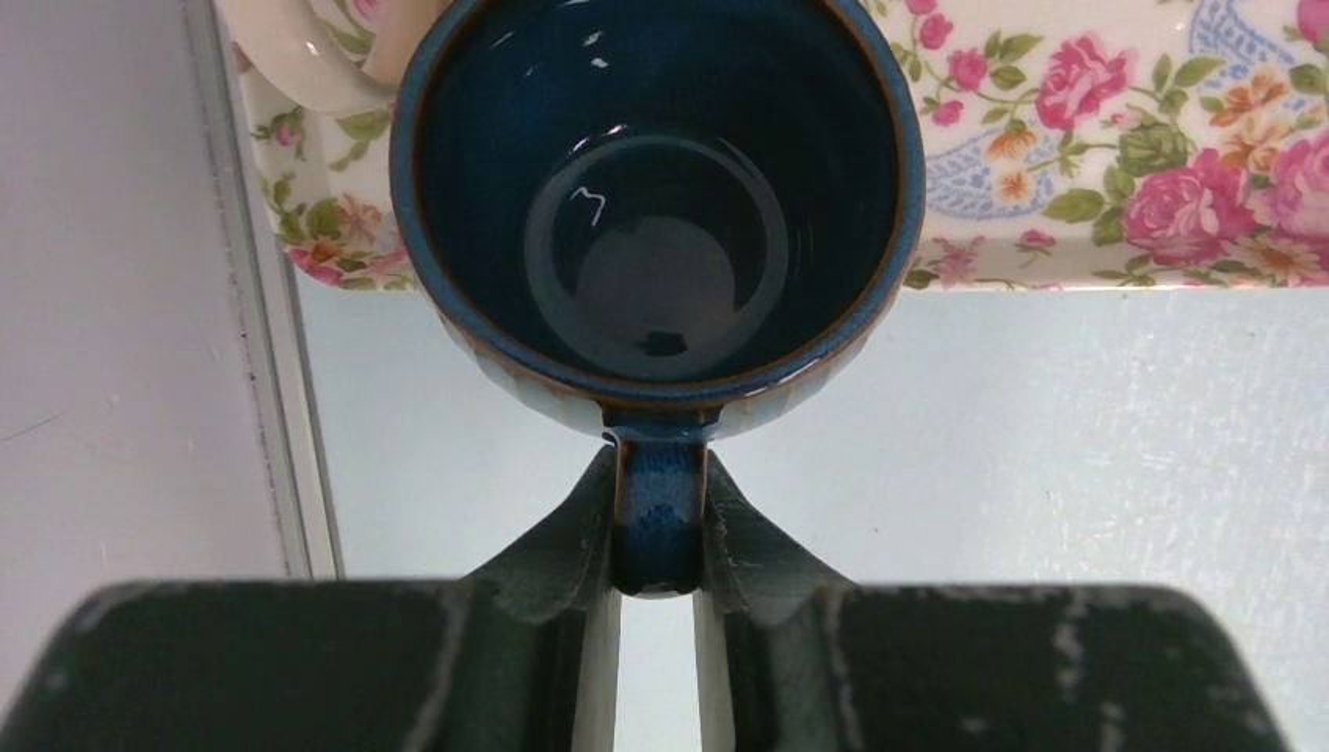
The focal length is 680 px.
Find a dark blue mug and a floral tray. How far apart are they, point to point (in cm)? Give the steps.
Dark blue mug: pixel (657, 149), depth ~ 14.1 cm
Floral tray: pixel (1122, 116), depth ~ 15.3 cm
Difference across the image ~ 10.7 cm
Depth difference = 15.3 - 14.1 = 1.2 cm
Distance = sqrt(difference across the image**2 + depth difference**2) = sqrt(10.7**2 + 1.2**2) = 10.8 cm
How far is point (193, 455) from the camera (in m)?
0.260
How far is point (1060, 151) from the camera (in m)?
0.158
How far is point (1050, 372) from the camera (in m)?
0.176
